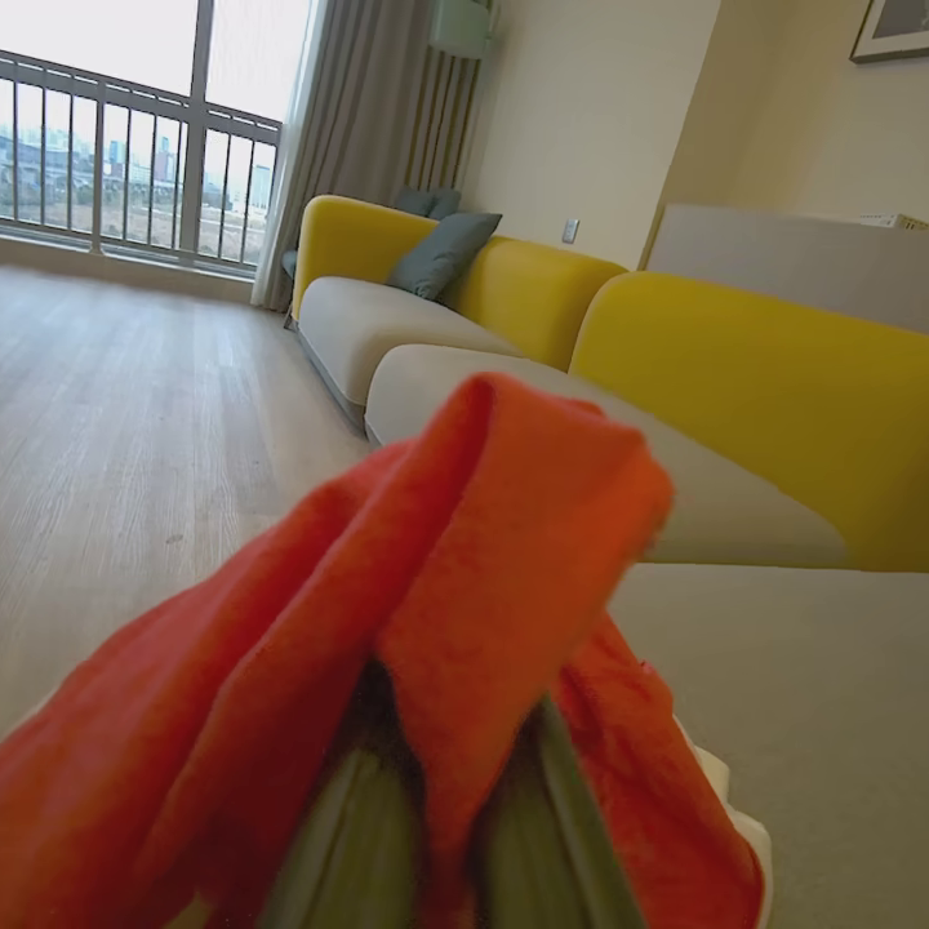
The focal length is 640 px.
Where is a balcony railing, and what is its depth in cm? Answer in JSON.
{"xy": [164, 201], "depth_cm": 358.1}
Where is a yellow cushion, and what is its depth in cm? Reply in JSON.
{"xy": [887, 421], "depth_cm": 108.1}
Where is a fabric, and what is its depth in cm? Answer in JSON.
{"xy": [737, 524], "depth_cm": 94.5}
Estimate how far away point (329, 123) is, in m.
3.48
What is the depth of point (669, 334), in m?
1.60
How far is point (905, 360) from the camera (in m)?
1.09
